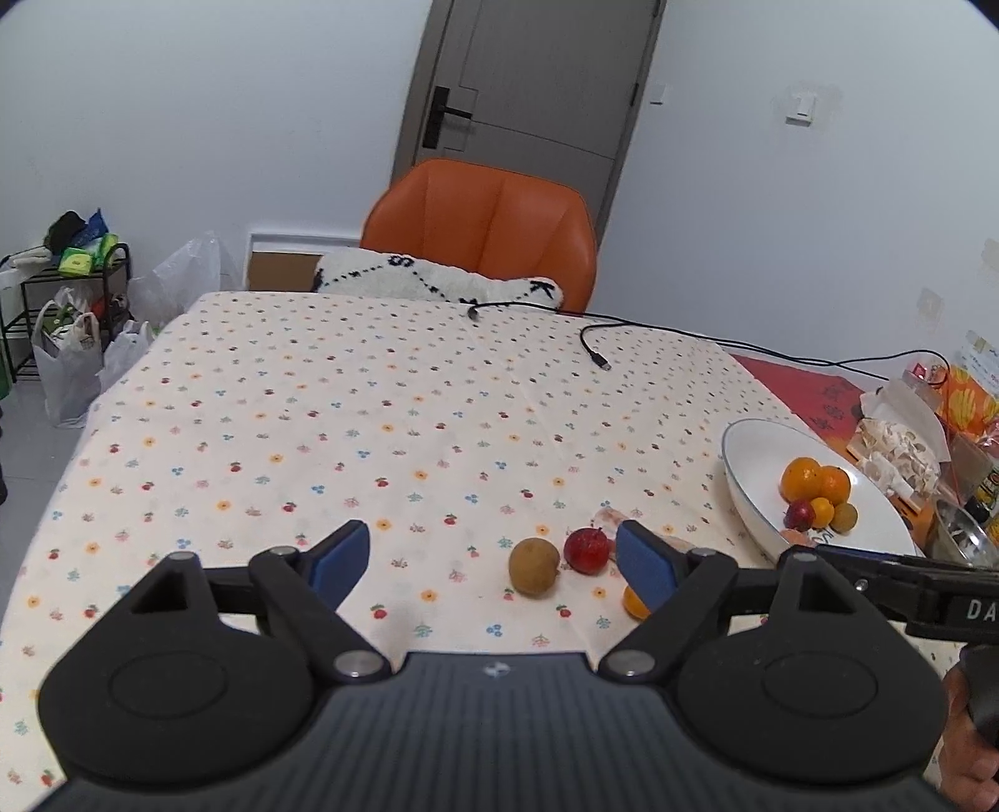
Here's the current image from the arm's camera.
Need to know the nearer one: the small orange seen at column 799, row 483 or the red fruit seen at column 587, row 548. The red fruit.
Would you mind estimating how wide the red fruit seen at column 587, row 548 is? 0.025 metres.
